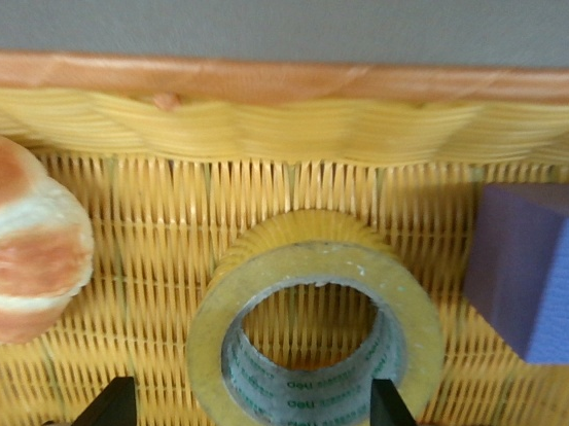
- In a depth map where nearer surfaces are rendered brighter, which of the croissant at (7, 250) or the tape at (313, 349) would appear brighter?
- The croissant
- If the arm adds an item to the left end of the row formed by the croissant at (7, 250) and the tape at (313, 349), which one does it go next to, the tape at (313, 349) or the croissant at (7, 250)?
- The croissant
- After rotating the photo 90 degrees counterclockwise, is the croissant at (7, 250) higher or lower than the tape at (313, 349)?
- Lower
